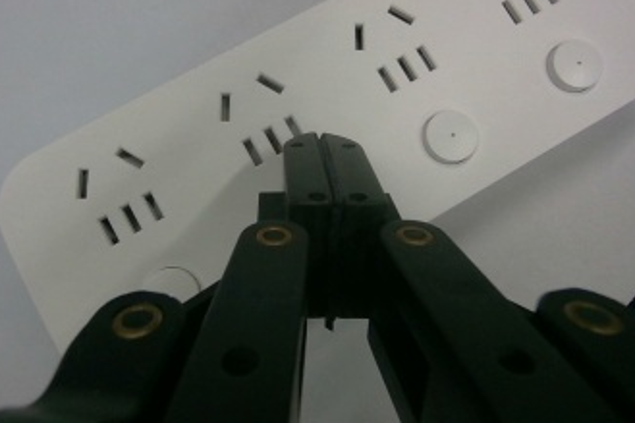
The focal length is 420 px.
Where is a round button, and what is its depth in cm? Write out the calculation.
Pixel: (450, 130)
Edges: (423, 137), (477, 137)
Size in the image = 477 - 423 = 54 px
True size ≈ 1.5 cm
Depth = focal length * true size / size in the image = 420 * 1.5 / 54 = 11.7 cm
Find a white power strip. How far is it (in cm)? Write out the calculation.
Pixel: (468, 58)
Edges: (297, 16), (389, 192)
Size in the image = sqrt((389 - 297)^2 + (192 - 16)^2) = 199 px
True size ≈ 5.5 cm
Depth = focal length * true size / size in the image = 420 * 5.5 / 199 = 11.6 cm
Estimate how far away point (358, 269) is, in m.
0.080
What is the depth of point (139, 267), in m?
0.105
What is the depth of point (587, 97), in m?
0.115
